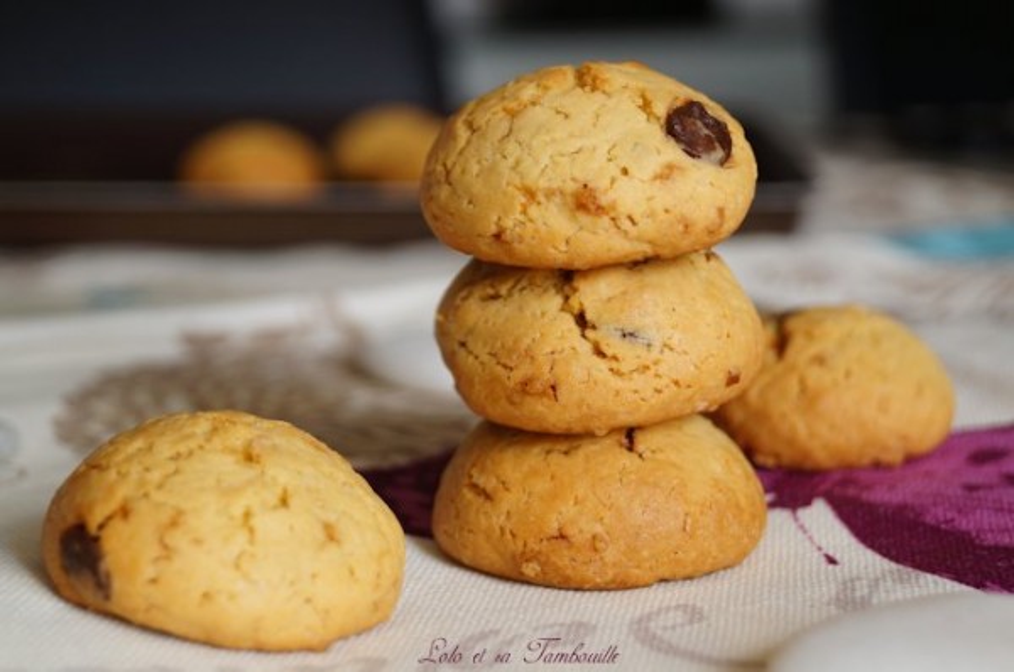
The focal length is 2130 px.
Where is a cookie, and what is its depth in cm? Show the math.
Location: (225, 534)
Endpoints: (49, 510), (404, 558)
Apparent size = √((404 − 49)² + (558 − 510)²) = 358 px
Real size ≈ 5.7 cm
Distance = focal length × real size / apparent size = 2130 × 5.7 / 358 = 33.9 cm
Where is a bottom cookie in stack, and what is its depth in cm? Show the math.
Location: (599, 504)
Endpoints: (433, 510), (764, 500)
Apparent size = √((764 − 433)² + (510 − 500)²) = 331 px
Real size ≈ 5.7 cm
Distance = focal length × real size / apparent size = 2130 × 5.7 / 331 = 36.7 cm
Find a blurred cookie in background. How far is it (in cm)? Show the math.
Location: (254, 162)
Endpoints: (181, 161), (325, 162)
Apparent size = √((325 − 181)² + (162 − 161)²) = 144 px
Real size ≈ 4.9 cm
Distance = focal length × real size / apparent size = 2130 × 4.9 / 144 = 72.5 cm
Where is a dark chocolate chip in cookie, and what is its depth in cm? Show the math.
Location: (83, 558)
Endpoints: (66, 529), (107, 598)
Apparent size = √((107 − 66)² + (598 − 529)²) = 80 px
Real size ≈ 1.3 cm
Distance = focal length × real size / apparent size = 2130 × 1.3 / 80 = 34.6 cm
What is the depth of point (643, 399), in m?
0.36
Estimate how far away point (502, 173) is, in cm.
35.3
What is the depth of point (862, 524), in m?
0.39
